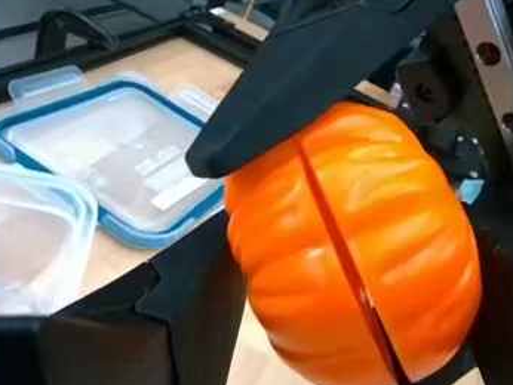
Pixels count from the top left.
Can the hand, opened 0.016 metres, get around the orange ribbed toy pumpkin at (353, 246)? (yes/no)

No.

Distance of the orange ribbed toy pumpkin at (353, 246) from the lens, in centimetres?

7 centimetres.

